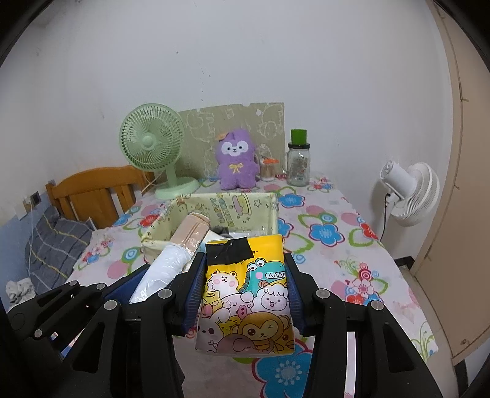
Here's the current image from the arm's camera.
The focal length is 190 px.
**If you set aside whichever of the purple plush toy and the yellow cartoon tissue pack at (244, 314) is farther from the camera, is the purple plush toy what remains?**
no

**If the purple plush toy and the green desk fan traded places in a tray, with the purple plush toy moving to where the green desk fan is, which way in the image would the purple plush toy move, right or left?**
left

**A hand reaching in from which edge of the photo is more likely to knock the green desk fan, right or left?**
left

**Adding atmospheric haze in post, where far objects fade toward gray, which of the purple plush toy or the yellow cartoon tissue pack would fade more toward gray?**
the purple plush toy

